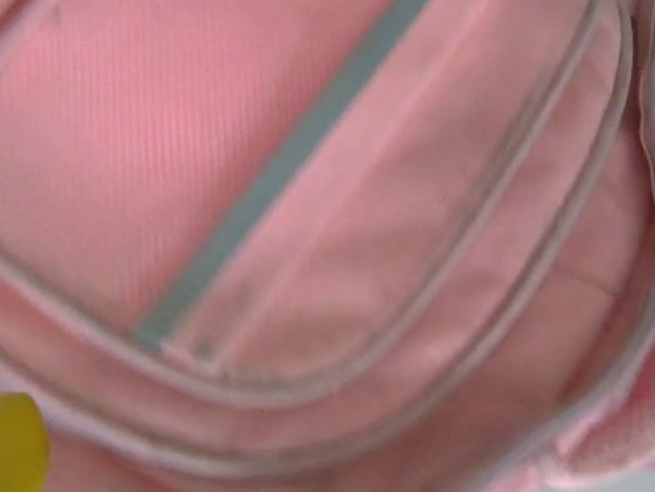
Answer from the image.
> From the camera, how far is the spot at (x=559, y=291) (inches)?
Approximately 8.0 in
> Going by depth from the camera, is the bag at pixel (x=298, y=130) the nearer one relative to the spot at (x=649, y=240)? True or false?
True
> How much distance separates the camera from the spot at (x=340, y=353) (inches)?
Approximately 6.9 in
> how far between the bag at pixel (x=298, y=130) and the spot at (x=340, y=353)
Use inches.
Approximately 2.5 in
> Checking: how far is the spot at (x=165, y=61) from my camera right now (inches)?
Approximately 7.3 in
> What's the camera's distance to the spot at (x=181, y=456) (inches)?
Approximately 7.2 in
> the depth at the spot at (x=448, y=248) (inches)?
Approximately 7.0 in
